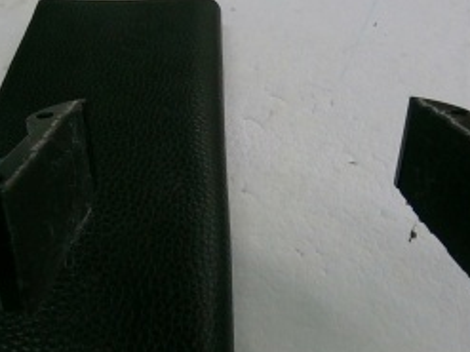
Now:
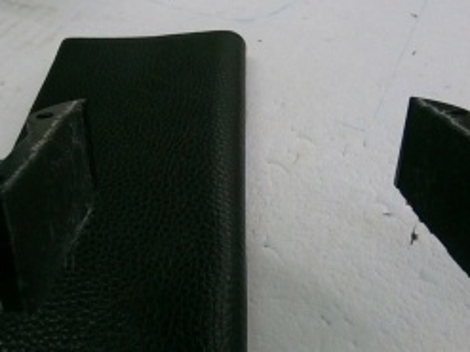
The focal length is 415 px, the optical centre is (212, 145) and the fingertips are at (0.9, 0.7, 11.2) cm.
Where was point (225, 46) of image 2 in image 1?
[202, 11]
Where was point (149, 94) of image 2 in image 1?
[130, 52]
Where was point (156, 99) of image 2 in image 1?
[138, 57]
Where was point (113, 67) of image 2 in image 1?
[92, 27]
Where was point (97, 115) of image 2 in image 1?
[80, 70]
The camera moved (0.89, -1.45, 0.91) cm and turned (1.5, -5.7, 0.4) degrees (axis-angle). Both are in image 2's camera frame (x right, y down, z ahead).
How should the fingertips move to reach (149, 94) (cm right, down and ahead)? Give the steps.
Match in image 1: (130, 52)
Lens distortion: small
Corrected for the turn = (130, 52) rotated by (-1.5, 5.7, -0.4) degrees = (172, 65)
Parallax in y = 65 - 94 = -29 px
Pixels from centre = 65 - 145 = -80 px
Depth = (focal length × move down - pixels from centre × move ahead) / parallax = (415 × (-1.45) - (-80) × 0.91) / (-29) = (-601.75 - (-72.8)) / (-29) = -528.95 / (-29) = 18.2 cm
Right of the camera = (x - centre x) × depth / focal length = (149 - 212) × 18.2 / 415 = -2.8 cm
Down from the camera = (y - centre y) × depth / focal length = (94 - 145) × 18.2 / 415 = -2.2 cm
From the fingertips = (right, down, depth) - fingertips = (-2.8, -2.2, 18.2) - (0.9, 0.7, 11.2) = (-3.7, -2.9, 7.0) cm
Between the fingers? no
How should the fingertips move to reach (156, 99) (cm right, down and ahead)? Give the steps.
Match in image 1: (138, 57)
Lens distortion: small
Corrected for the turn = (138, 57) rotated by (-1.5, 5.7, -0.4) degrees = (180, 70)
Parallax in y = 70 - 99 = -29 px
Pixels from centre = 70 - 145 = -75 px
Depth = (focal length × move down - pixels from centre × move ahead) / parallax = (415 × (-1.45) - (-75) × 0.91) / (-29) = (-601.75 - (-68.25)) / (-29) = -533.5 / (-29) = 18.4 cm
Right of the camera = (x - centre x) × depth / focal length = (156 - 212) × 18.4 / 415 = -2.5 cm
Down from the camera = (y - centre y) × depth / focal length = (99 - 145) × 18.4 / 415 = -2.0 cm
From the fingertips = (right, down, depth) - fingertips = (-2.5, -2.0, 18.4) - (0.9, 0.7, 11.2) = (-3.4, -2.7, 7.2) cm
Between the fingers? no
